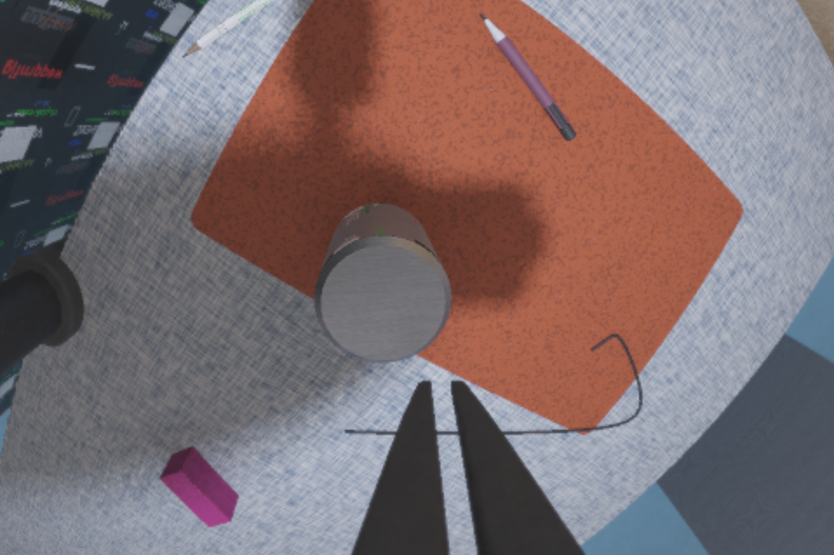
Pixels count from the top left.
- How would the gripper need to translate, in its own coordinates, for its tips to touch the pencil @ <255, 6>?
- left: 117 mm, then up: 162 mm, then forward: 212 mm
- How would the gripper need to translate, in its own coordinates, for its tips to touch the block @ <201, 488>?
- left: 202 mm, then down: 245 mm, then forward: 181 mm
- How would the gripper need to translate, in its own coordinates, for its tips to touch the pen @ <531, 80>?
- right: 84 mm, then up: 105 mm, then forward: 223 mm
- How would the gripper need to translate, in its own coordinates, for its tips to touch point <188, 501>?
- left: 218 mm, then down: 263 mm, then forward: 175 mm
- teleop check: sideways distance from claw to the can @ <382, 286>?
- left: 21 mm
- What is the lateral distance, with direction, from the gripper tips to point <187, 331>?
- left: 194 mm
